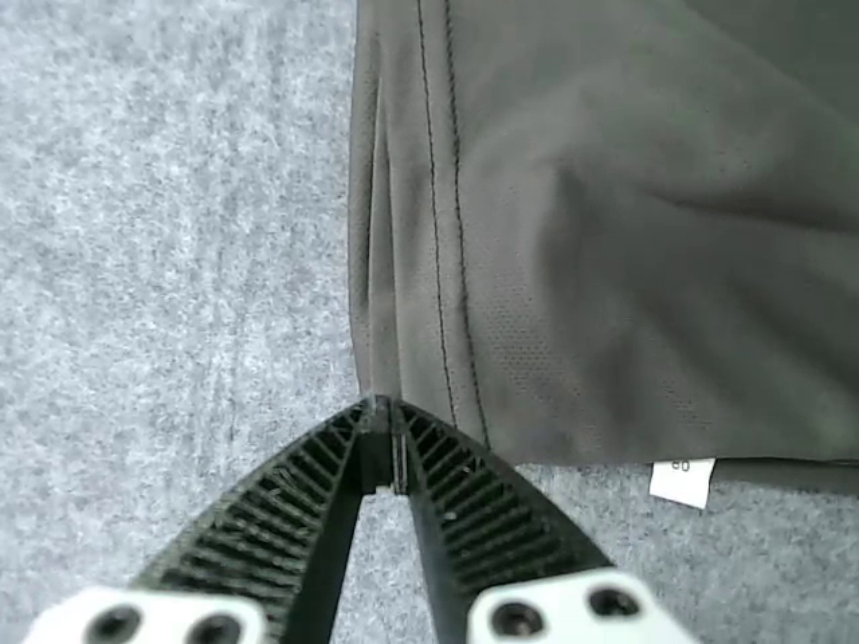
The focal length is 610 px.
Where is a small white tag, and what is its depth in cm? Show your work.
Pixel: (682, 480)
Endpoints: (652, 473), (709, 484)
Apparent size = √((709 - 652)² + (484 - 473)²) = 58 px
Real size ≈ 1.5 cm
Depth = focal length · real size / apparent size = 610 · 1.5 / 58 = 15.8 cm
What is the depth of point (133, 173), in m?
0.167
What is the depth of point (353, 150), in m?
0.159
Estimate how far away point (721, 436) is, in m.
0.158
